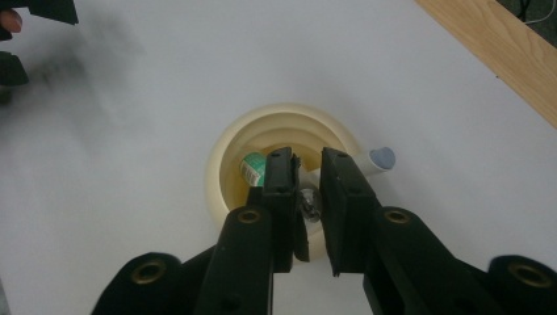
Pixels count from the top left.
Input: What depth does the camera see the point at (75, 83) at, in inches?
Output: I'd say 12.3 in.
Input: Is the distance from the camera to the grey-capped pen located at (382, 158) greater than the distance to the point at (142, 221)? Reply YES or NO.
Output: NO
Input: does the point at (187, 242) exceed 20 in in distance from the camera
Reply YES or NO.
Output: NO
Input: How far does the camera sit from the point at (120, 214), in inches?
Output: The camera is 10.5 in from the point at (120, 214).
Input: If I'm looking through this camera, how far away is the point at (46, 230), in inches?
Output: The camera is 10.4 in from the point at (46, 230).
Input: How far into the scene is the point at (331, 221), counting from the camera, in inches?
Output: Maybe 3.3 in.
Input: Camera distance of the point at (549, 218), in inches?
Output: That's 9.7 in.
